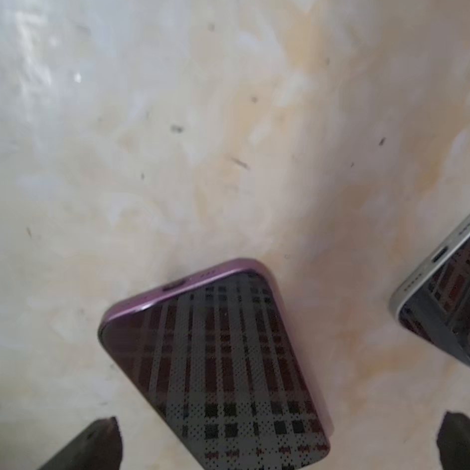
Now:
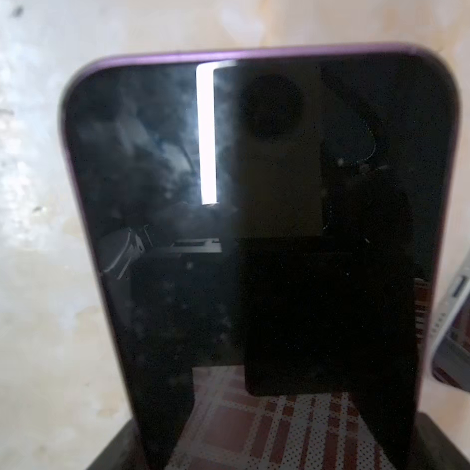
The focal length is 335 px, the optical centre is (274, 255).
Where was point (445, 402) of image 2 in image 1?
[404, 346]
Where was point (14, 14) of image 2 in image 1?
out of view
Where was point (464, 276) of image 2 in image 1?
[446, 247]
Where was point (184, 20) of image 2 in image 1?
out of view
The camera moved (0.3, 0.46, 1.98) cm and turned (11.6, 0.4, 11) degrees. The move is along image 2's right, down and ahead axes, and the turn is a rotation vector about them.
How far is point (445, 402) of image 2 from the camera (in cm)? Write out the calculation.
In image 1: (404, 346)
Lens distortion: small, but non-square pixels can throw off triangulation
Depth by eye ~ 15.6 cm
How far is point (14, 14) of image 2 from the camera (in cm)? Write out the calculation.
In image 1: out of view, so can't triangulate
Depth by eye ~ 7.5 cm
